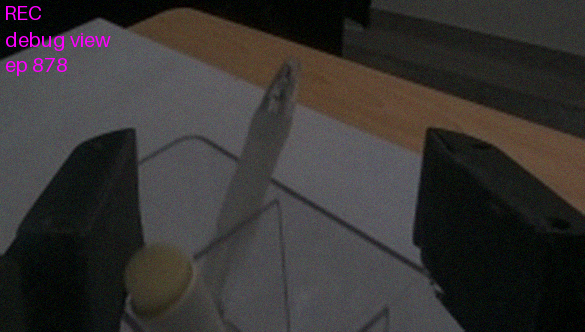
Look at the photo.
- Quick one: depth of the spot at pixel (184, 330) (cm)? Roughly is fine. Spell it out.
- Eight centimetres.
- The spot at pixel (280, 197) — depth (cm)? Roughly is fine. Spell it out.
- Seventeen centimetres.
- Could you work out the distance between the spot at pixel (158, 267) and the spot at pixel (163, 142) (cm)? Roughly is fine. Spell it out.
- Thirty centimetres.
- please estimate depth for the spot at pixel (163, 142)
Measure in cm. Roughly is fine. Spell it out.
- Thirty-six centimetres.
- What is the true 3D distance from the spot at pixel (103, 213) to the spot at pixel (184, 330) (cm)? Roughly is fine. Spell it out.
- Two centimetres.
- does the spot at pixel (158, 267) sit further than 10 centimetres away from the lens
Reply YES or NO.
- NO.
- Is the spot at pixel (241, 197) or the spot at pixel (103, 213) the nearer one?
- The spot at pixel (103, 213).
